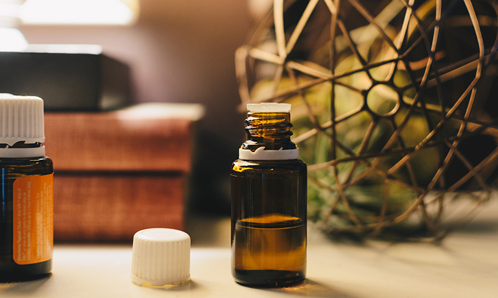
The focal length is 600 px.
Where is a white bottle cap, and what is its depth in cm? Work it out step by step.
Position in the image: (160, 257)
Opposite edges: (131, 273), (190, 242)
Apparent size = sqrt((190 - 131)^2 + (273 - 242)^2) = 67 px
Physical size ≈ 2.4 cm
Depth = focal length * physical size / apparent size = 600 * 2.4 / 67 = 21.5 cm
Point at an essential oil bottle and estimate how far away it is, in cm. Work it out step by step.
Position in the image: (268, 201)
Opposite edges: (268, 103), (269, 286)
Apparent size = sqrt((269 - 268)^2 + (286 - 103)^2) = 183 px
Physical size ≈ 6.8 cm
Depth = focal length * physical size / apparent size = 600 * 6.8 / 183 = 22.3 cm
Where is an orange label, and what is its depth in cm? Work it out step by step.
Position in the image: (33, 219)
Opposite edges: (32, 263), (35, 176)
Apparent size = sqrt((35 - 32)^2 + (263 - 176)^2) = 87 px
Physical size ≈ 3.3 cm
Depth = focal length * physical size / apparent size = 600 * 3.3 / 87 = 22.8 cm
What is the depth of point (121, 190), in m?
0.28
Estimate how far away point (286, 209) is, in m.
0.23
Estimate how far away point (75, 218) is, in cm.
28.3
